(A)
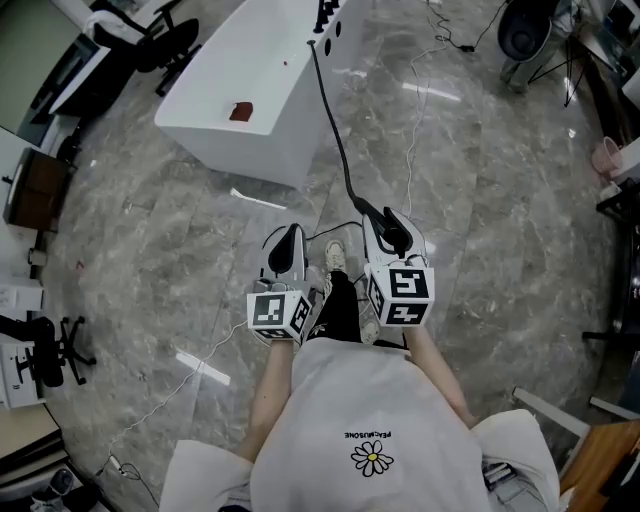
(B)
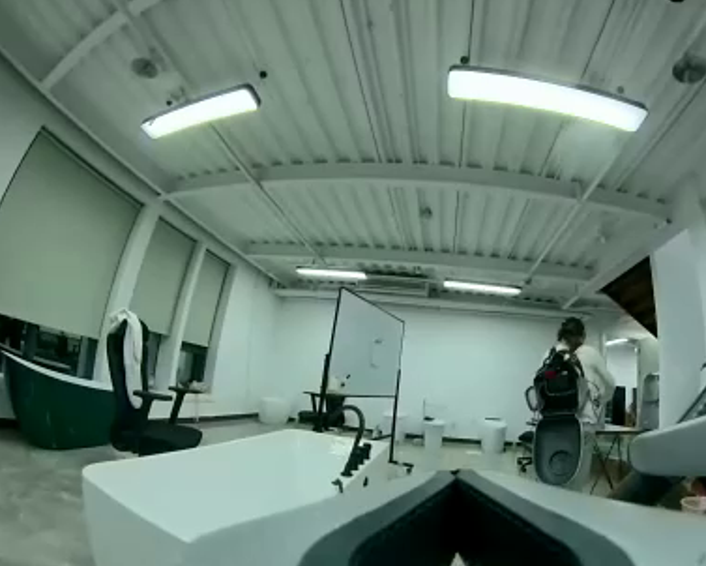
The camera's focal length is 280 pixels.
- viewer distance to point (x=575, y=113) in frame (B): 1.2 m
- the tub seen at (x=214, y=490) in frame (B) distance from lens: 1.2 m
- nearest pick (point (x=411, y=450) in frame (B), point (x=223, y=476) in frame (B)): point (x=223, y=476) in frame (B)
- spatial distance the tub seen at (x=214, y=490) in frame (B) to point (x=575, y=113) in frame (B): 2.8 m
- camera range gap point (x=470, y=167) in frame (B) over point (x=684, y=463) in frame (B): 2.3 m
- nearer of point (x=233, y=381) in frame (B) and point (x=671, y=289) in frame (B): point (x=671, y=289) in frame (B)
